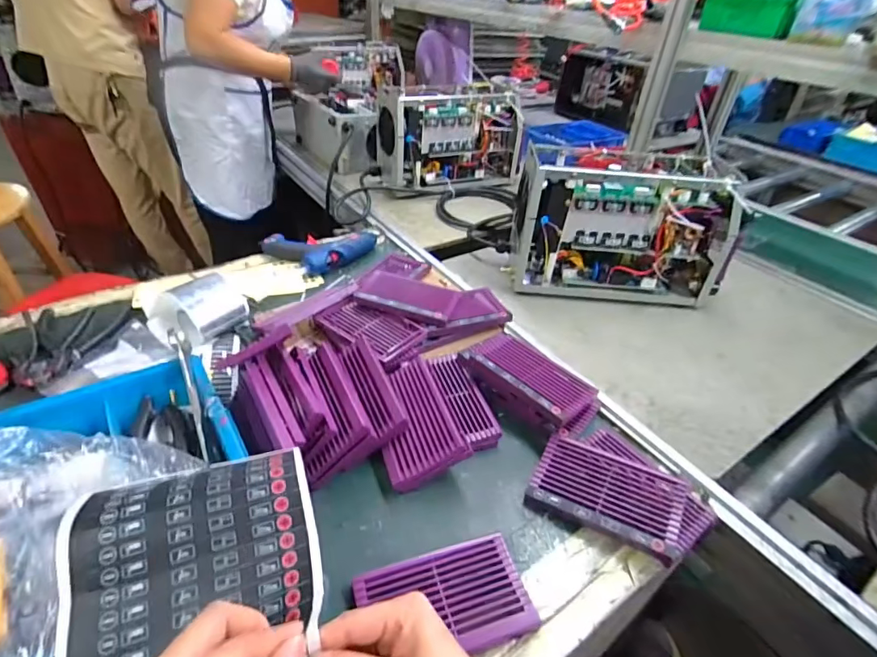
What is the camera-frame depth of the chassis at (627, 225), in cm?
83.9
